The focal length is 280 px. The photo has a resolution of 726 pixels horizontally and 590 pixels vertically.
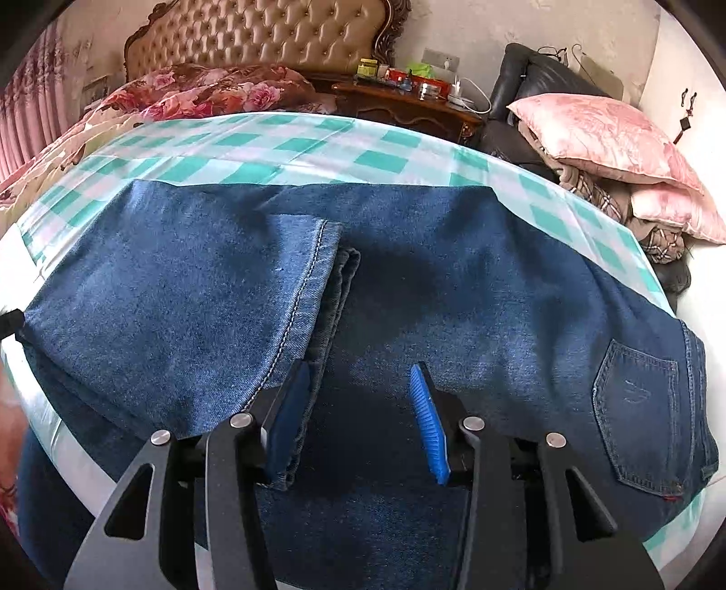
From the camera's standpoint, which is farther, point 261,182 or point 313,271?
point 261,182

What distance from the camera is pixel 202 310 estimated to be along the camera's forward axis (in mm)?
136

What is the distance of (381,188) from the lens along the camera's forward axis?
0.21m

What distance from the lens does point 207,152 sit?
0.31 metres

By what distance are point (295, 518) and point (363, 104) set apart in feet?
3.73

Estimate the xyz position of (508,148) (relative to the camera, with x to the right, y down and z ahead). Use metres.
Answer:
(0.373, -0.396, 0.578)

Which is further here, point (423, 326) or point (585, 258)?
point (585, 258)

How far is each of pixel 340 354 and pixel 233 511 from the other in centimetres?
9.7

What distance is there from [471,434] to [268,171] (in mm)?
301

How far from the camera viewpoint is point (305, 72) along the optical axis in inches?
41.23

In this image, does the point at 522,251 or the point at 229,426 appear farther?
the point at 522,251

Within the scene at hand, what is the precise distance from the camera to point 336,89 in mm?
831

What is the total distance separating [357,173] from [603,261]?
1.091ft

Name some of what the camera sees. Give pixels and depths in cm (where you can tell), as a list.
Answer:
- green-and-white checked table (282, 154): 30.4 cm
- tufted headboard (263, 36)
- back pocket (635, 408)
- wooden nightstand (408, 105): 83.9 cm
- blue jeans (453, 282): 16.9 cm

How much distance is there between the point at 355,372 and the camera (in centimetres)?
12.9

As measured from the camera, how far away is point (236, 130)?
37.5 cm

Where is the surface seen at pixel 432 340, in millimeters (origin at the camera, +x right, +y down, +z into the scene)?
(36, 20, 144)

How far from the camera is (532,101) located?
62.5 cm
